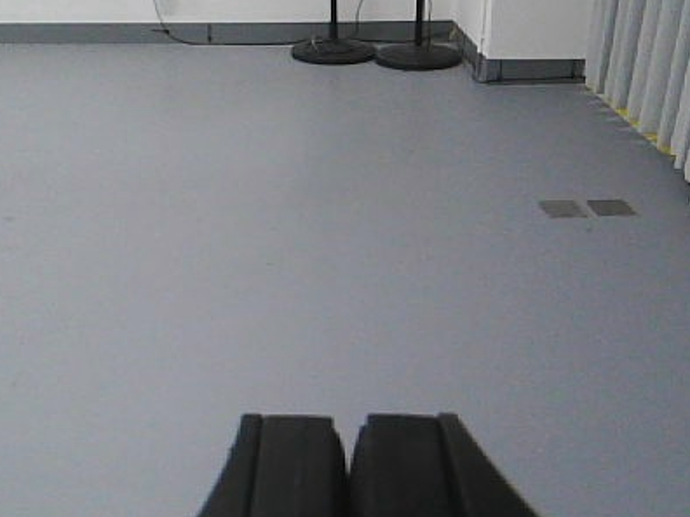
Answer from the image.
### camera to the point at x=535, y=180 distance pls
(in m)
about 2.54 meters

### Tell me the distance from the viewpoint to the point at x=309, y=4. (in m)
about 3.96 meters

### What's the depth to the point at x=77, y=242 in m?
about 2.18 meters

